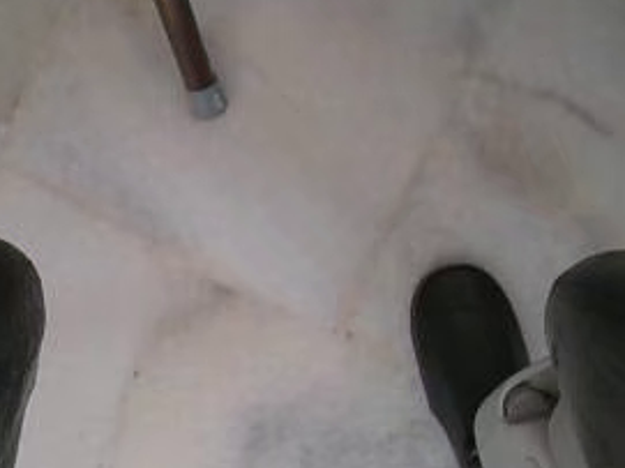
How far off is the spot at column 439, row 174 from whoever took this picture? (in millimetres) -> 648 millimetres
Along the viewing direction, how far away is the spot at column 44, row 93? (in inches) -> 26.0 inches
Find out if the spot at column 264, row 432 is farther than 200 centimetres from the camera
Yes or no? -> No
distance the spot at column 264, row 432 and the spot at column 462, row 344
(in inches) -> 6.0 inches
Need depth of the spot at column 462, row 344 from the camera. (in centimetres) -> 59.4 centimetres
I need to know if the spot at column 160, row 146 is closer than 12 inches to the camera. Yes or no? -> No
